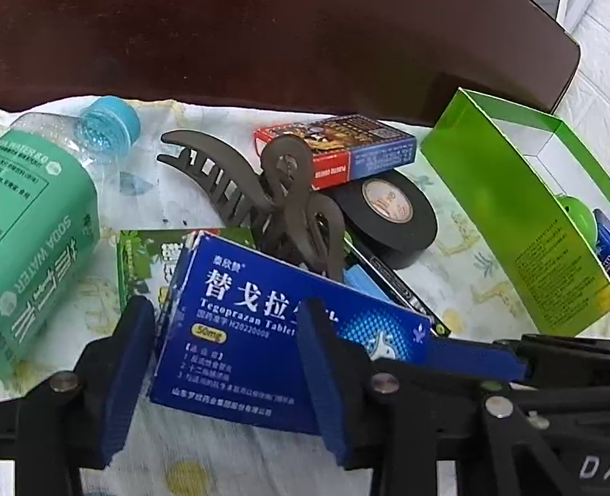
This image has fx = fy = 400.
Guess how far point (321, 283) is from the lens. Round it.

Around 13 centimetres.

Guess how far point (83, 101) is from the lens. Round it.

Around 16 centimetres.

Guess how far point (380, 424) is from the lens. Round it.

Around 7 centimetres.

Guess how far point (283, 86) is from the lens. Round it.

Around 23 centimetres.

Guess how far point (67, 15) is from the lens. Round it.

Around 13 centimetres.

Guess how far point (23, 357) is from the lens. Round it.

Around 11 centimetres.

